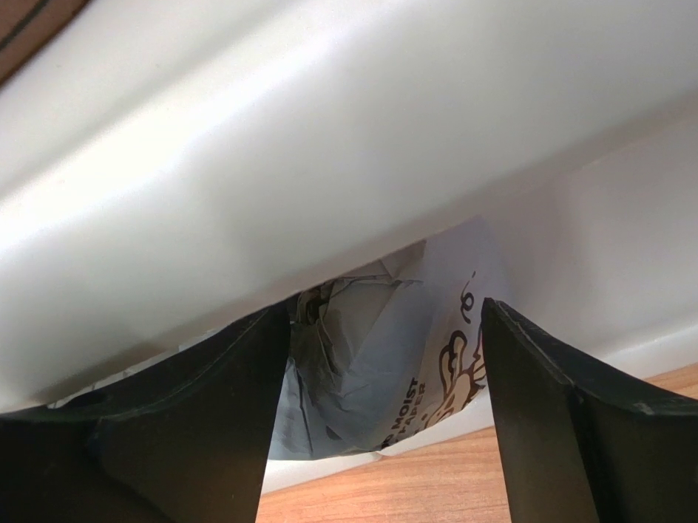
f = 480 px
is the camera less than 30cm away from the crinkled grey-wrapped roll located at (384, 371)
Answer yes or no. yes
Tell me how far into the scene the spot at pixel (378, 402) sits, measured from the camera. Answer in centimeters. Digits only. 13.7
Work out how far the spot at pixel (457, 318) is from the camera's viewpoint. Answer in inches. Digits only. 5.8
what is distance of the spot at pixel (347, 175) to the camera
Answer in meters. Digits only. 0.045
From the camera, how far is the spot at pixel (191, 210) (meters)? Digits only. 0.049
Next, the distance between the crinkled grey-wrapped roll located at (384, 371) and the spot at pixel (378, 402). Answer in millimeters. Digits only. 10
